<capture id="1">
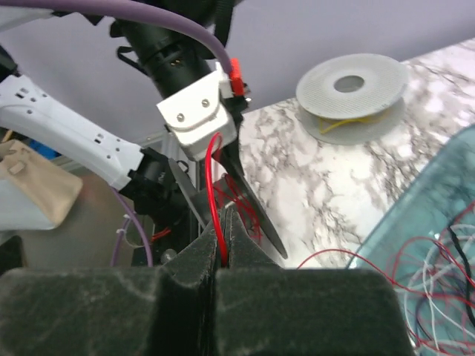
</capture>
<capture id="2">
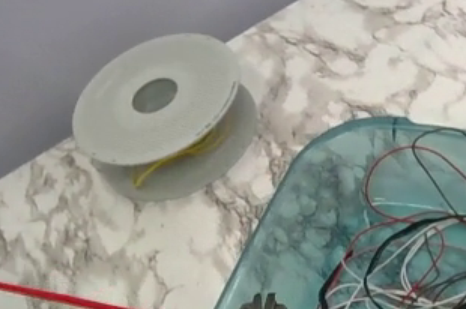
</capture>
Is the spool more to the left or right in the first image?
Right.
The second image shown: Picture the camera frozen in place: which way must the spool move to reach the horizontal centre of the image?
Right.
